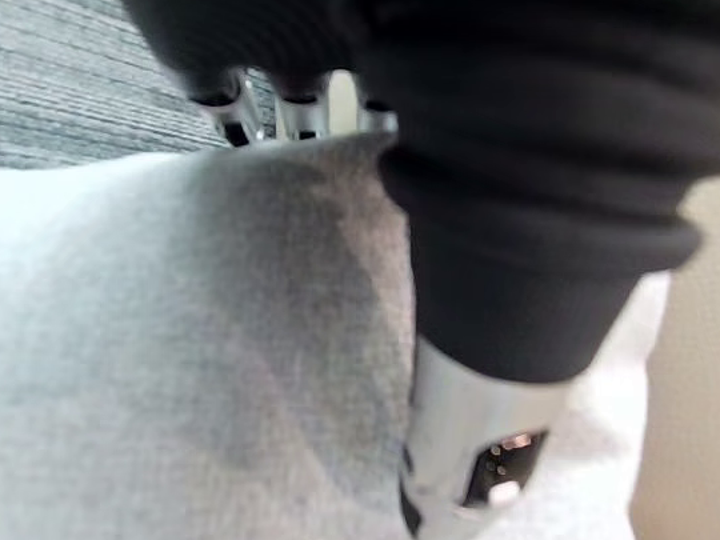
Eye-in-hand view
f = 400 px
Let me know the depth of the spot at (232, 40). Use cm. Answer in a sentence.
The spot at (232, 40) sits 7.8 centimeters from the camera.
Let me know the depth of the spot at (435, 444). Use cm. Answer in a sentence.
The spot at (435, 444) sits 8.8 centimeters from the camera.
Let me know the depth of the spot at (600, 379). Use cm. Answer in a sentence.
The spot at (600, 379) sits 10.6 centimeters from the camera.
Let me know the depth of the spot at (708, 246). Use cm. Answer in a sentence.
The spot at (708, 246) sits 10.8 centimeters from the camera.
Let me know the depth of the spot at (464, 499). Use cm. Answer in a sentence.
The spot at (464, 499) sits 9.1 centimeters from the camera.
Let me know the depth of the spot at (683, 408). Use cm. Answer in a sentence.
The spot at (683, 408) sits 11.0 centimeters from the camera.
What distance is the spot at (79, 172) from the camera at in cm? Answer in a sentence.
From the look of it, the spot at (79, 172) is 14.3 centimeters from the camera.
